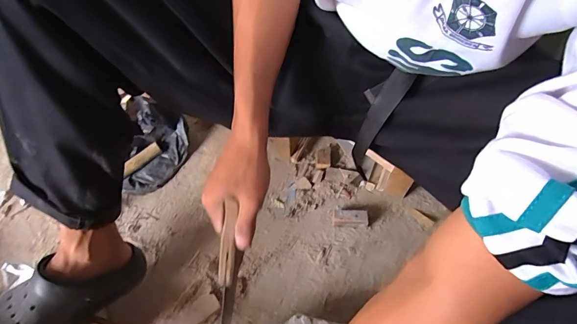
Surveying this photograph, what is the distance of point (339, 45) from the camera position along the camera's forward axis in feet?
1.30

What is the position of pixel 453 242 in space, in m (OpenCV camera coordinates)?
(0.117, 0.057, 0.250)

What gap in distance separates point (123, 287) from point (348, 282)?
40.3 centimetres

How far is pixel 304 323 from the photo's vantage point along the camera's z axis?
585 mm

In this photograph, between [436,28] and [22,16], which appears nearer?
[436,28]

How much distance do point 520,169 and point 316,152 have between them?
1.965ft

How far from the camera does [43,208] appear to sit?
50.9 centimetres

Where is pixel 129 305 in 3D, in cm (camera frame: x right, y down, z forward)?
(-29.7, 26.8, 66.0)

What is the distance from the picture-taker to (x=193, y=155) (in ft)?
2.66

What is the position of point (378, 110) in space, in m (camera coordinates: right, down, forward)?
(0.102, -0.059, 0.400)

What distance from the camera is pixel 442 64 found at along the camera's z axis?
30.5 cm

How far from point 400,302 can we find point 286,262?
431 millimetres

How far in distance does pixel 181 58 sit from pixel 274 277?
17.60 inches

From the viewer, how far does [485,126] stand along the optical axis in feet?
1.13

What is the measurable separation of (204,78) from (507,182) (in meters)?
0.34

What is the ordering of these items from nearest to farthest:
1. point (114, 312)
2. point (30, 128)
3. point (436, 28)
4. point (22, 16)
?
point (436, 28) < point (22, 16) < point (30, 128) < point (114, 312)

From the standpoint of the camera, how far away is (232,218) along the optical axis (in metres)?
0.39

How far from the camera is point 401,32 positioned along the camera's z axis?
0.29 metres

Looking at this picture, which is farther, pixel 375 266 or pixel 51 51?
pixel 375 266

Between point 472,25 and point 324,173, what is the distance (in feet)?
1.75

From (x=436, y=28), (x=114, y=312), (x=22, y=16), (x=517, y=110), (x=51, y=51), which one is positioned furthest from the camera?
(x=114, y=312)

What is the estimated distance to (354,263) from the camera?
0.69m

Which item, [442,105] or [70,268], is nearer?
[442,105]
